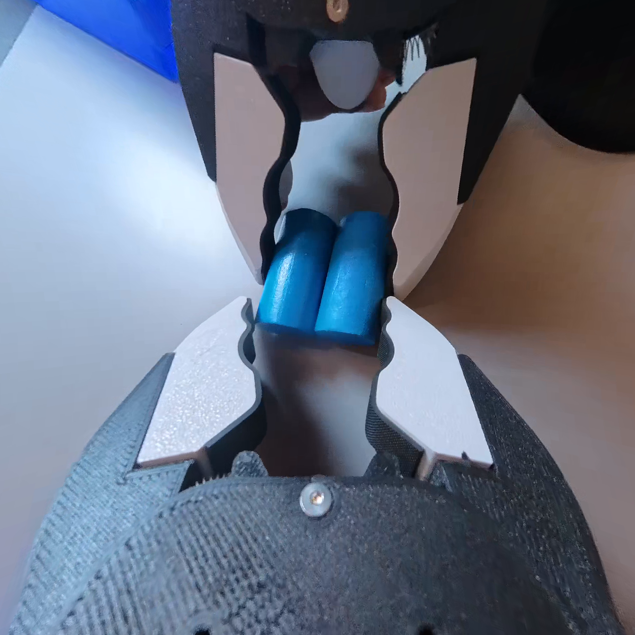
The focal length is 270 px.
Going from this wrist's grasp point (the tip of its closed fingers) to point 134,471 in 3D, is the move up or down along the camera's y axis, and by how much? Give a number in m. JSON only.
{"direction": "down", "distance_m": 0.042}

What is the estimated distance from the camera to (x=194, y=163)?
0.599ft

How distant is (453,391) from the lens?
0.077 m

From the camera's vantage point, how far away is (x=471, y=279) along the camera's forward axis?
147 mm

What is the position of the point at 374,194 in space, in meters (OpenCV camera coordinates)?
(0.035, -0.076, 0.166)

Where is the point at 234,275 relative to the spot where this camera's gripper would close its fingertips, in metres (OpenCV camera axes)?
(-0.049, -0.016, 0.014)

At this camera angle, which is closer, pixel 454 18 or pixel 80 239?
pixel 454 18

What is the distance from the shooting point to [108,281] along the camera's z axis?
0.537 feet

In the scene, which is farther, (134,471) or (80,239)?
(80,239)

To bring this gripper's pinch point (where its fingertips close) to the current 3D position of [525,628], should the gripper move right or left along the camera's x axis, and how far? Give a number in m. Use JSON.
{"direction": "right", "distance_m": 0.029}

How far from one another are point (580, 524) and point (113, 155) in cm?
28.5

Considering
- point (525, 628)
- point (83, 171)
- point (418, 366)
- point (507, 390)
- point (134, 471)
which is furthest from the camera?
point (83, 171)

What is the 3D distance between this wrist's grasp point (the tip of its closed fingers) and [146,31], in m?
0.198

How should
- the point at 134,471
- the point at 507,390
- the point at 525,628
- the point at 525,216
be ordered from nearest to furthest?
the point at 525,628 → the point at 134,471 → the point at 507,390 → the point at 525,216

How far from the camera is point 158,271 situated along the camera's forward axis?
163 millimetres

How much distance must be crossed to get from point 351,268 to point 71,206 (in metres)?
0.198

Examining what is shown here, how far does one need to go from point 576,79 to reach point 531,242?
0.101 meters

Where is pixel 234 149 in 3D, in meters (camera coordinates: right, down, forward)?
(-0.032, -0.065, 0.103)

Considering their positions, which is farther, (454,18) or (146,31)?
(146,31)

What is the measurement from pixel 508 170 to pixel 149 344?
236mm

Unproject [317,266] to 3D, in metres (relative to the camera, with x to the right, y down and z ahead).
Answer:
(0.000, -0.025, 0.129)

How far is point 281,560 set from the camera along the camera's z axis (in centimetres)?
4.2

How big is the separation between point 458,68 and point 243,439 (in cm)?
12.1

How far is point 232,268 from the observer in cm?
16.0

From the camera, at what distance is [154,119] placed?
196 millimetres

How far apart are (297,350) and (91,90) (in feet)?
0.867

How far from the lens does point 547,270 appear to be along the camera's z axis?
145mm
